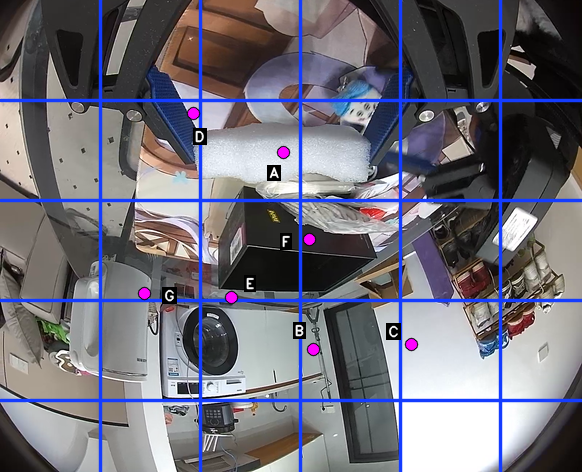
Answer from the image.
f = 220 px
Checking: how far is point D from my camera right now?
Approximately 16.0cm

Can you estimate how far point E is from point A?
Approximately 53.7cm

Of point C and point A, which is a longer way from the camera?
Point C

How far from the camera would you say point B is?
Approximately 217.2cm

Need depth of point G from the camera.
Approximately 37.4cm

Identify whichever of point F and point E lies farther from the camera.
Point E

